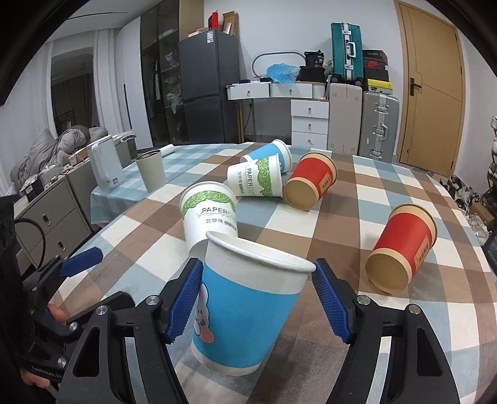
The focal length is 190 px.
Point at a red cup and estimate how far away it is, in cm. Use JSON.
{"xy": [314, 173], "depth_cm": 27.1}
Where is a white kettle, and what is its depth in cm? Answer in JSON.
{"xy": [102, 153], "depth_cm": 55.5}
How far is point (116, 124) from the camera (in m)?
2.228
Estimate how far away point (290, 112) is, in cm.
190.5
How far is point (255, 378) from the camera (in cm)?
10.8
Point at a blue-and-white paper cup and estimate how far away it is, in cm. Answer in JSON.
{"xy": [252, 284], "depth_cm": 8.4}
